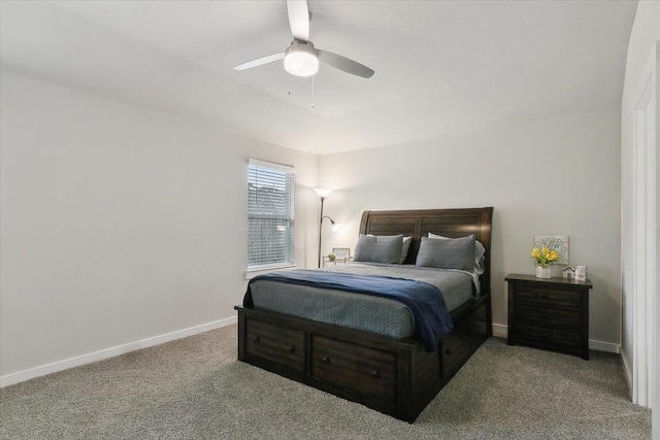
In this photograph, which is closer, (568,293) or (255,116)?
(568,293)

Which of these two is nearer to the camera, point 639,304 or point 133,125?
point 639,304

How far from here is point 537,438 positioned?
2.03 metres

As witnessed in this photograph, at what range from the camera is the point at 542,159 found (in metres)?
3.84

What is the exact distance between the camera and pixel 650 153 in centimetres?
229

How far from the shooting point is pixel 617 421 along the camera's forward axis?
218 centimetres

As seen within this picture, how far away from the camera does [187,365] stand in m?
3.11

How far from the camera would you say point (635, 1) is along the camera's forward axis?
2.15m

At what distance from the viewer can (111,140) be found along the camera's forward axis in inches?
131

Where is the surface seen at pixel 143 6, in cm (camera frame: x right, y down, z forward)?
(-122, -139, 226)

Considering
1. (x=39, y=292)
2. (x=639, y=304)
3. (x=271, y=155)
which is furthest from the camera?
(x=271, y=155)

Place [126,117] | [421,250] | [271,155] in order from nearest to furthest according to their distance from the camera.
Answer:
[126,117]
[421,250]
[271,155]

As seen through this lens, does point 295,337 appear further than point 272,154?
No

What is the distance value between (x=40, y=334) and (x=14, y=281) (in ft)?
1.60

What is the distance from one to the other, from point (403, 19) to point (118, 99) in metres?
2.74

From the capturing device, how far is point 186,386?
2676 millimetres

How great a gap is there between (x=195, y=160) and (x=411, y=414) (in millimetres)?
3392

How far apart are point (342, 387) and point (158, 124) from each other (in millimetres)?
3180

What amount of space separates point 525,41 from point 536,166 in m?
1.67

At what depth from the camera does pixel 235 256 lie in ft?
14.7

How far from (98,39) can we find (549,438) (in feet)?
13.2

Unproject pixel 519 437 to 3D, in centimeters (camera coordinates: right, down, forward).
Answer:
(111, 128, 204)

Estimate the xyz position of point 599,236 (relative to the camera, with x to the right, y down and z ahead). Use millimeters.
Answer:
(2742, 168, 3525)
